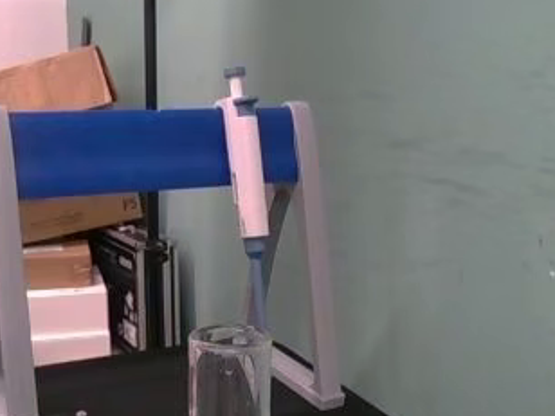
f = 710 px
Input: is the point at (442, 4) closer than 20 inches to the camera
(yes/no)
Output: no
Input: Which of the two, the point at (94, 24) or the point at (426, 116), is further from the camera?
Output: the point at (94, 24)
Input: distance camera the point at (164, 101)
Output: 69.1 inches
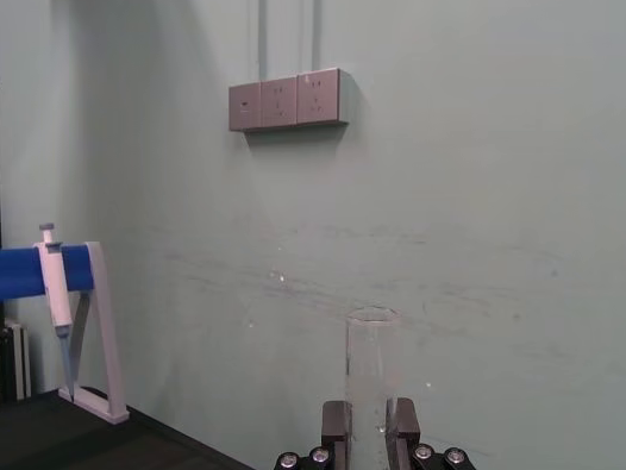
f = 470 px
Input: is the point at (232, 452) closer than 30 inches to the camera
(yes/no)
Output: no
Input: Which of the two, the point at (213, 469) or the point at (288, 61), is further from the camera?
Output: the point at (288, 61)
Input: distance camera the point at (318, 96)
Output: 32.2 inches
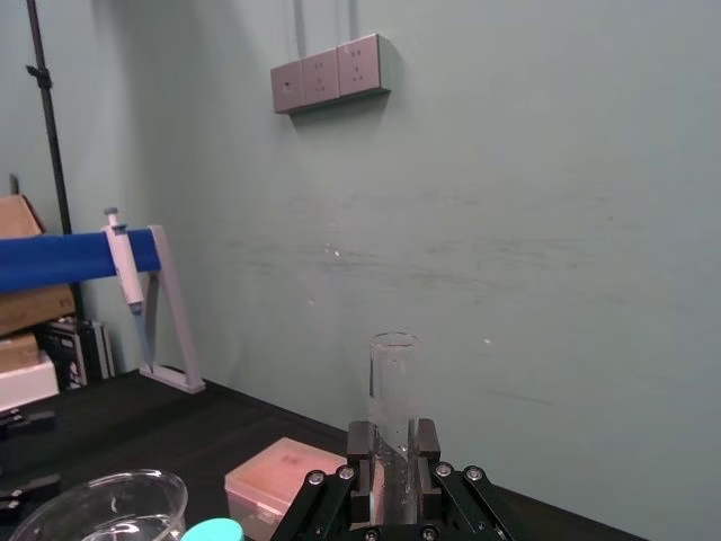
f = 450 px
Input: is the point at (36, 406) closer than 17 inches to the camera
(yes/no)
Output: no
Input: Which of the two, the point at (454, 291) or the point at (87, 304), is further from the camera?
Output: the point at (87, 304)
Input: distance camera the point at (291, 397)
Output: 43.0 inches
